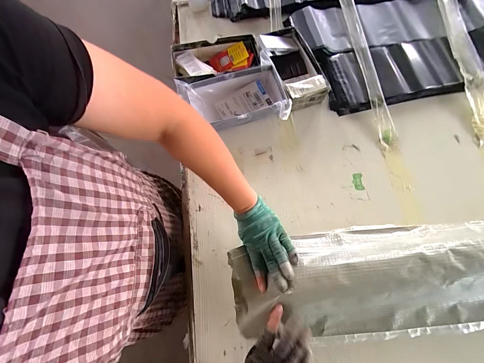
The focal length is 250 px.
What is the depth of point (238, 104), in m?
0.571
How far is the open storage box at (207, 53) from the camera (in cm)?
64.9
